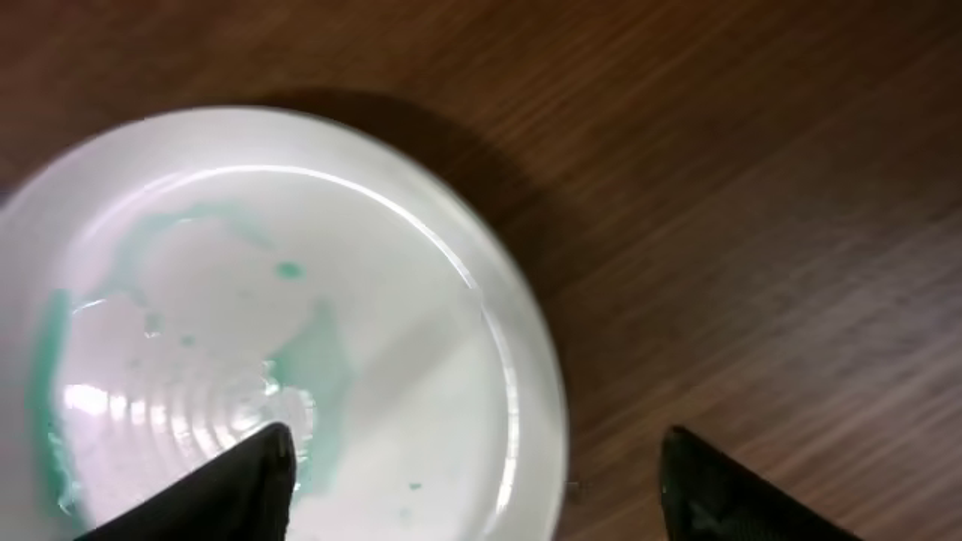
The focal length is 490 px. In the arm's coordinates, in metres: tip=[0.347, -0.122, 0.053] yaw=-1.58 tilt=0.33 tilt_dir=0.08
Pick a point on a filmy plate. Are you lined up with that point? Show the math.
Filmy plate: at (287, 331)
Going straight down, the gripper lands at: (482, 364)
Gap right in the picture ≈ -0.062 m
Gap up in the picture ≈ 0.008 m
Picture right, in the arm's axes = (cos(yaw), sin(yaw)) = (cos(-1.58), sin(-1.58)) = (-0.009, -1.000)
Picture up, in the arm's axes = (-sin(yaw), cos(yaw)) = (1.000, -0.009)
Move = gap right * picture right + gap up * picture up = -0.062 * (-0.009, -1.000) + 0.008 * (1.000, -0.009) = (0.009, 0.062) m
Target = tip + move = (0.347, -0.122) + (0.009, 0.062) = (0.356, -0.060) m
Distance to move = sqrt(0.009^2 + 0.062^2) = 0.063 m
Lined up (within 0.02 m)? 0.063 >= 0.02, so no
